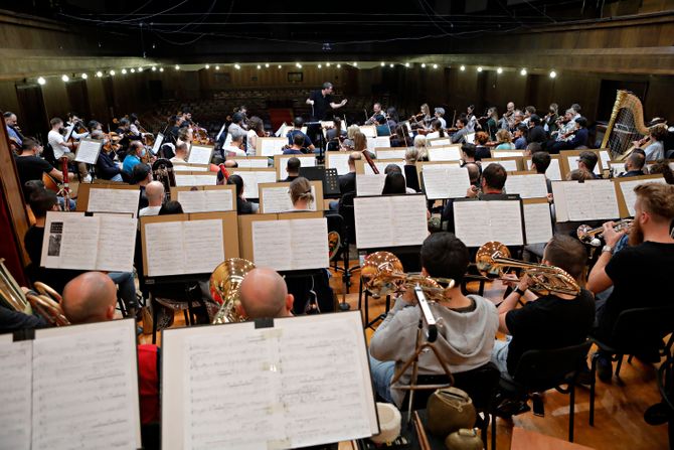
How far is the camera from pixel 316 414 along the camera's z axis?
70.8 inches

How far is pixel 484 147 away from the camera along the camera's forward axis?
8086 millimetres

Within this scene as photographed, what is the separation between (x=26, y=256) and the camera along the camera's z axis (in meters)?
4.58

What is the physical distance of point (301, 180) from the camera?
167 inches

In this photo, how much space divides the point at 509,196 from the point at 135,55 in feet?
50.8

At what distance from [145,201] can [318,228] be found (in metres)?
2.87

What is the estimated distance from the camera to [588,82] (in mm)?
11125

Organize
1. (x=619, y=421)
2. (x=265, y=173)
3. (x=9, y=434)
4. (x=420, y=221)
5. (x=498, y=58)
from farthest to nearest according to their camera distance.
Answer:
(x=498, y=58)
(x=265, y=173)
(x=420, y=221)
(x=619, y=421)
(x=9, y=434)

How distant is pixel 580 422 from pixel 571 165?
468 cm

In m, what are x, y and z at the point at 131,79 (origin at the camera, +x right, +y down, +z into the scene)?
(-8.10, -5.75, 17.38)

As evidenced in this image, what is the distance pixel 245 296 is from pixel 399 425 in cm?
96

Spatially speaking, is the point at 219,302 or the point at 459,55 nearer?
the point at 219,302

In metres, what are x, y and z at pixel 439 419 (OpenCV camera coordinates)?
(0.44, 0.83, 1.90)

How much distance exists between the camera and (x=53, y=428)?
68.3 inches

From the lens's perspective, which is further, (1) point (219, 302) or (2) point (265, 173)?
(2) point (265, 173)

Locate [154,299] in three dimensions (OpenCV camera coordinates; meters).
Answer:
(-1.68, 0.69, 4.07)

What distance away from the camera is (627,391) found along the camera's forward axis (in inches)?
135

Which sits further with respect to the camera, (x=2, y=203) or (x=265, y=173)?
(x=265, y=173)

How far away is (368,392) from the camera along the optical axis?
186cm

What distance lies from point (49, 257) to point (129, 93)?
15.5 meters

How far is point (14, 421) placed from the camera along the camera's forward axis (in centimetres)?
173

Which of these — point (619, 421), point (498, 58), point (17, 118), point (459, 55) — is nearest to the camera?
point (619, 421)

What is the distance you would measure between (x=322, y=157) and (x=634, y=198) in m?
7.24
